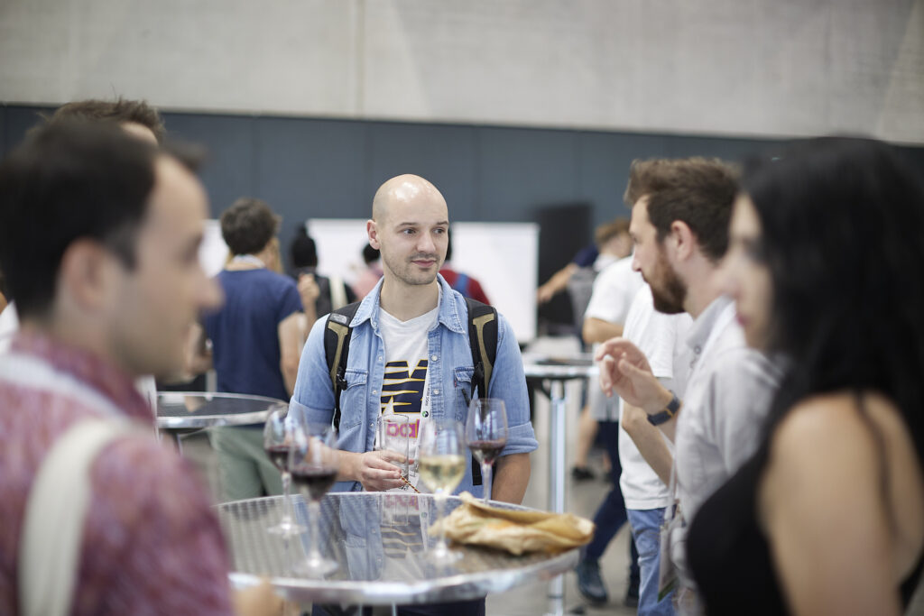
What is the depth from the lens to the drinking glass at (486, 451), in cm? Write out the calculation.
Edge pixels: (486, 398), (486, 501)
Actual span across the line of sight: about 22.7 cm
Span in the image = 501 - 398 = 103 px
Focal length: about 860 px
Distance = focal length * actual span / span in the image = 860 * 22.7 / 103 = 189.5 cm
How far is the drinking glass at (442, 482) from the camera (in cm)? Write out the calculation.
Edge pixels: (443, 420), (437, 565)
Actual span across the line of sight: about 29.1 cm
Span in the image = sqrt((443 - 437)^2 + (565 - 420)^2) = 145 px
Distance = focal length * actual span / span in the image = 860 * 29.1 / 145 = 172.6 cm
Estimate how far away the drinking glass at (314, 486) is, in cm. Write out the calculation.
Edge pixels: (314, 424), (313, 578)
Actual span across the line of sight: about 28.4 cm
Span in the image = sqrt((314 - 313)^2 + (578 - 424)^2) = 154 px
Distance = focal length * actual span / span in the image = 860 * 28.4 / 154 = 158.6 cm
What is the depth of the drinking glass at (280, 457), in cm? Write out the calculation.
Edge pixels: (277, 407), (285, 538)
Actual span across the line of sight: about 27.3 cm
Span in the image = sqrt((285 - 277)^2 + (538 - 407)^2) = 131 px
Distance = focal length * actual span / span in the image = 860 * 27.3 / 131 = 179.2 cm
